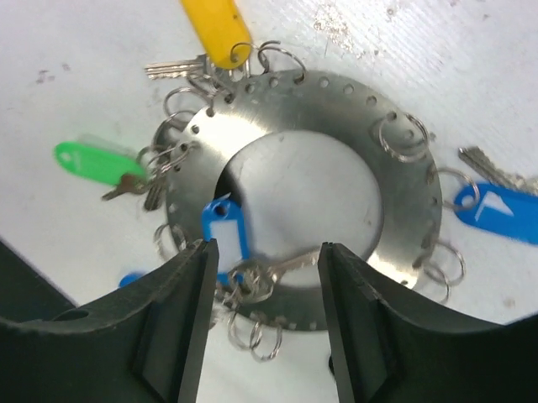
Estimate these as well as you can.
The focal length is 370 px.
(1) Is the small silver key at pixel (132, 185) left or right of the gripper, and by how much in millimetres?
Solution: 73 millimetres left
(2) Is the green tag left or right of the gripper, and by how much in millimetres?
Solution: 91 millimetres left
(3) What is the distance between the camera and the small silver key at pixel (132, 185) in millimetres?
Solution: approx. 196 millimetres
